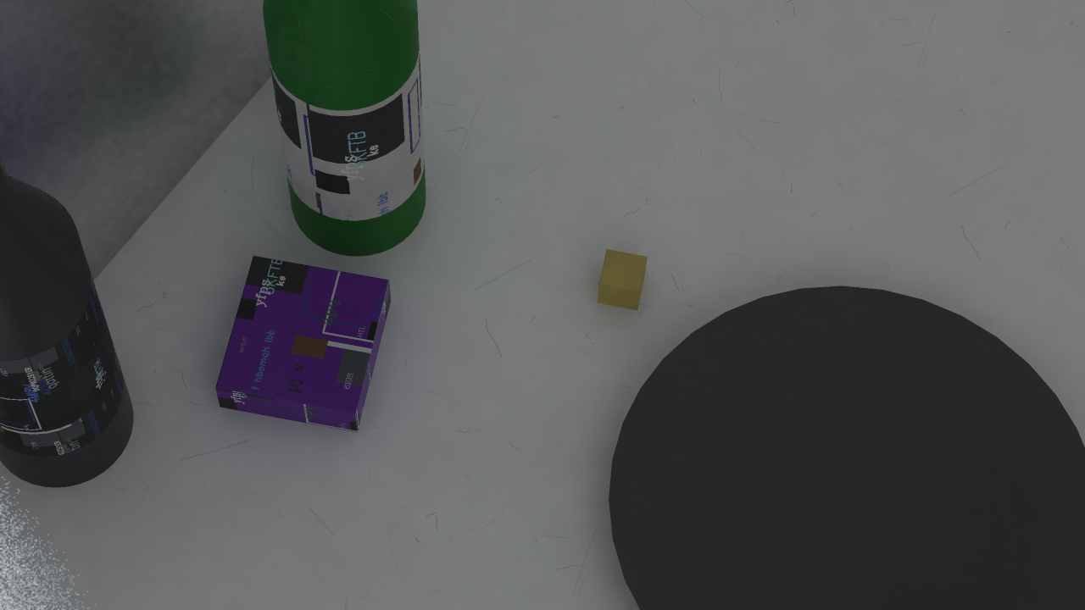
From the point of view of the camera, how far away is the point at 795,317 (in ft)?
4.112

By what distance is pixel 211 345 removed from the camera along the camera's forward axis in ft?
4.135

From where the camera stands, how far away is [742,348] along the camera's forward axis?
49.11 inches

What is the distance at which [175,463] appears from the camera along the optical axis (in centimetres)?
122.7

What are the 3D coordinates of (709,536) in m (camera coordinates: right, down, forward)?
(0.087, 0.121, 1.209)

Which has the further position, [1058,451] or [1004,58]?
[1004,58]

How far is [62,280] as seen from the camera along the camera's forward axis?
41.82 inches

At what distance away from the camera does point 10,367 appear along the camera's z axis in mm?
1093

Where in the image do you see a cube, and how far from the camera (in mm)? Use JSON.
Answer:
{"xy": [621, 280], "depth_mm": 1259}

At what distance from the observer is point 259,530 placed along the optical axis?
1210mm

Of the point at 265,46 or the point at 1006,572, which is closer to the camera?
the point at 1006,572

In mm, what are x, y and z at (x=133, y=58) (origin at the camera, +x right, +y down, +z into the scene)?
(-208, -126, 1180)

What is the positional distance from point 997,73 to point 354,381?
0.425m

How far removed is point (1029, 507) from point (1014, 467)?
2.4 centimetres

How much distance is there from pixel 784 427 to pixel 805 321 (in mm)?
60

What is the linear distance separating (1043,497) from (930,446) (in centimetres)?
6.5

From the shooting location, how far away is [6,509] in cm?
121.3
